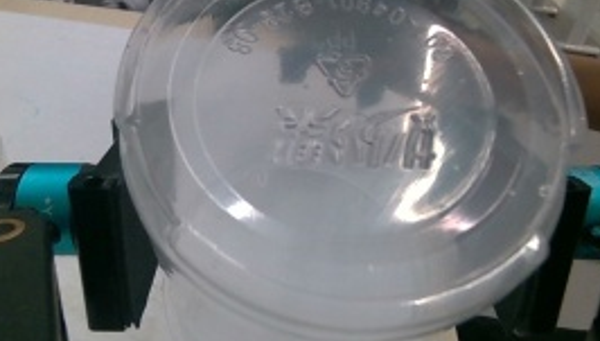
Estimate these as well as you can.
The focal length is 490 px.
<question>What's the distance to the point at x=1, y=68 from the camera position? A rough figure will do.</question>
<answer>Its depth is about 45cm.</answer>
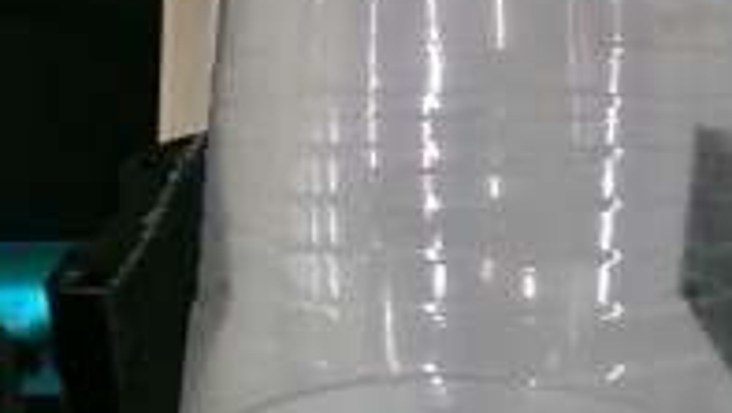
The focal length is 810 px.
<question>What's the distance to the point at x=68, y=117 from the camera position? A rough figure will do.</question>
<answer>Its depth is about 36cm.</answer>
